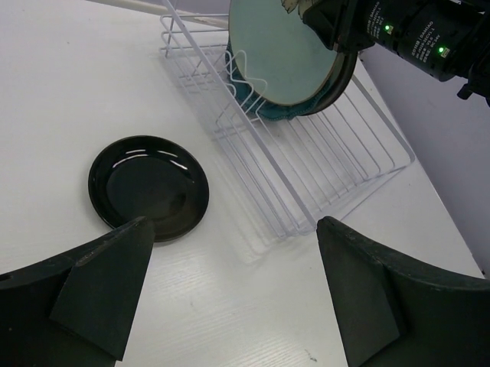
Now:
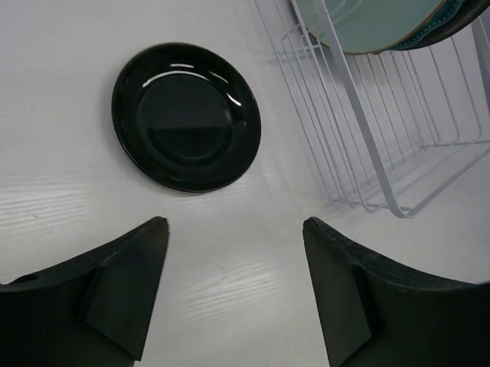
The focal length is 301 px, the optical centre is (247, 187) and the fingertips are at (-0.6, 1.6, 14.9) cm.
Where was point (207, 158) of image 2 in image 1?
[167, 213]
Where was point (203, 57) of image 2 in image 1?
[152, 142]
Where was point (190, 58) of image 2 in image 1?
[143, 144]
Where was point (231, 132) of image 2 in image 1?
[184, 190]
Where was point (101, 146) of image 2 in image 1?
[81, 215]
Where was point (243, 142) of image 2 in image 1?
[195, 195]
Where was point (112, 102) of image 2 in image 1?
[87, 183]
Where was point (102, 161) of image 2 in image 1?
[82, 227]
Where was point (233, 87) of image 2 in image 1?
[179, 157]
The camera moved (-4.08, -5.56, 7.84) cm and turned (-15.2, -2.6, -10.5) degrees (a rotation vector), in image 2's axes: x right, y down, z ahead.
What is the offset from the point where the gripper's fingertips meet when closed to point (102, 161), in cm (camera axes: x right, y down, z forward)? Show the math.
Match in image 1: (82, 227)
Lens distortion: small
Without the rotation = (82, 227) rotated by (15.2, 2.6, 10.5) degrees = (100, 118)
Disparity in y = 118 - 161 = -43 px
Pixels from centre = 118 - 187 = -69 px
Depth = (focal length * move down - pixels from centre * move ahead) / disparity = (301 * (-5.56) - (-69) * 7.84) / (-43) = (-1673.56 - (-540.96)) / (-43) = -1132.6 / (-43) = 26.3 cm
Right of the camera = (x - centre x) * depth / focal length = (102 - 247) * 26.3 / 301 = -12.7 cm
Down from the camera = (y - centre y) * depth / focal length = (161 - 187) * 26.3 / 301 = -2.3 cm
From the fingertips = (right, down, depth) - fingertips = (-12.7, -2.3, 26.3) - (-0.6, 1.6, 14.9) = (-12.1, -3.9, 11.4) cm
If I closed now, would that point be between the fingertips? no
